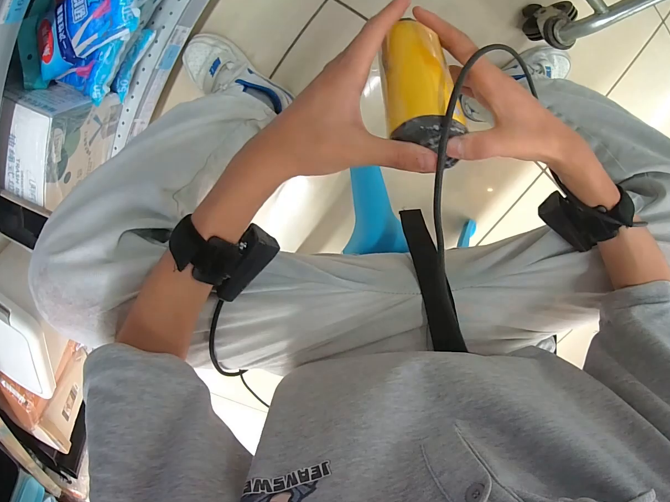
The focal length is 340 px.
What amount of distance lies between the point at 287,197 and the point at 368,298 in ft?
1.518

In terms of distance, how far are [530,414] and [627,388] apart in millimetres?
110

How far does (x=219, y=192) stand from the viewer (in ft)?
0.798

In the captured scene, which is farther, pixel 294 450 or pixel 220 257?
pixel 220 257

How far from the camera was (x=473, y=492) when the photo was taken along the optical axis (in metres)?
0.141

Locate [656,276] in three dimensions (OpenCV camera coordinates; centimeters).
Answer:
(31.7, 2.4, 22.6)

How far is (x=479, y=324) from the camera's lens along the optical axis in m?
0.358

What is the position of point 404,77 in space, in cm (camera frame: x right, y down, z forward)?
(4.7, -12.9, 22.7)

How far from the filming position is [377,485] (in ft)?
0.566

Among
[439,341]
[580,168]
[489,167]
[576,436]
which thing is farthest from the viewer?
[489,167]

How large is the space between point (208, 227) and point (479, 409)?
0.234 metres

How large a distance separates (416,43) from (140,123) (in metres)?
0.517

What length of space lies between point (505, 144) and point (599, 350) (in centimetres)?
22.9

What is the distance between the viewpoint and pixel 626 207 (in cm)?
21.8

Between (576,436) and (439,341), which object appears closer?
(576,436)

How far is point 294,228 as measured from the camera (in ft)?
2.507

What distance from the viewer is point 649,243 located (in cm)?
22.1

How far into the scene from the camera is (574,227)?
279mm

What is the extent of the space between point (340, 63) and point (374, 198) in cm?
31.5

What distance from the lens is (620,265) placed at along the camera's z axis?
0.251 metres

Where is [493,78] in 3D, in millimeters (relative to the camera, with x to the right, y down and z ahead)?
(113, -132, 213)

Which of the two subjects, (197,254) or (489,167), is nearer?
(197,254)

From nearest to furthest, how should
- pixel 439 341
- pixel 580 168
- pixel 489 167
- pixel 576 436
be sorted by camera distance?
1. pixel 576 436
2. pixel 580 168
3. pixel 439 341
4. pixel 489 167
